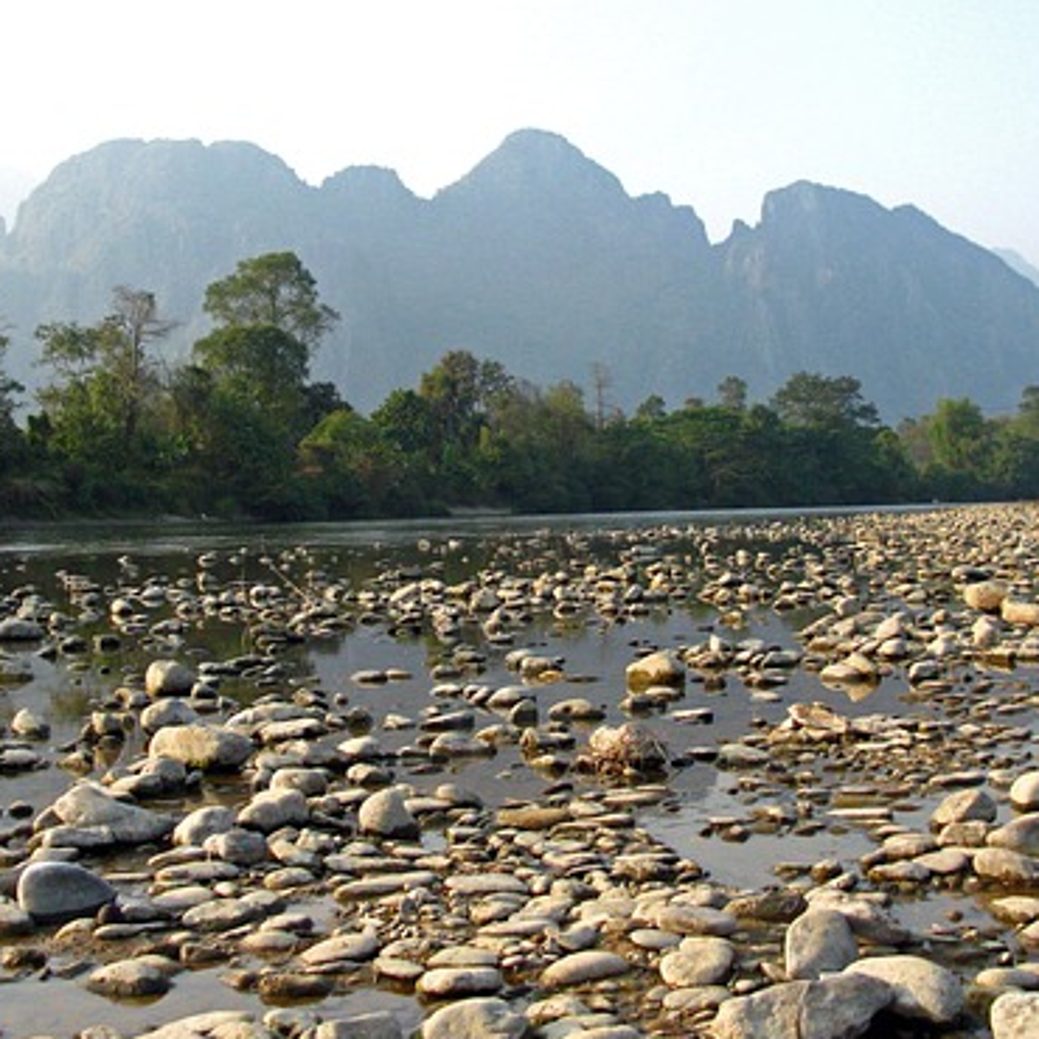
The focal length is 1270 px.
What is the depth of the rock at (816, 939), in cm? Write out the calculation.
Endpoints: (783, 943), (857, 943)
Real size ≈ 24.6 cm
Apparent size = 857 − 783 = 74 px
Distance from the camera = focal length × real size / apparent size = 1270 × 24.6 / 74 = 422.2 cm
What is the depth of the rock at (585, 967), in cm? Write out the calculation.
Endpoints: (539, 979), (627, 958)
Real size ≈ 30.6 cm
Apparent size = √((627 − 539)² + (979 − 958)²) = 90 px
Distance from the camera = focal length × real size / apparent size = 1270 × 30.6 / 90 = 431.8 cm
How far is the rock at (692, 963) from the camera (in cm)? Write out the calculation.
Endpoints: (657, 966), (735, 961)
Real size ≈ 26.0 cm
Apparent size = √((735 − 657)² + (966 − 961)²) = 78 px
Distance from the camera = focal length × real size / apparent size = 1270 × 26.0 / 78 = 423.3 cm
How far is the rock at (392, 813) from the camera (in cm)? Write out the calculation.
Endpoints: (356, 822), (418, 822)
Real size ≈ 30.2 cm
Apparent size = 418 − 356 = 62 px
Distance from the camera = focal length × real size / apparent size = 1270 × 30.2 / 62 = 618.6 cm
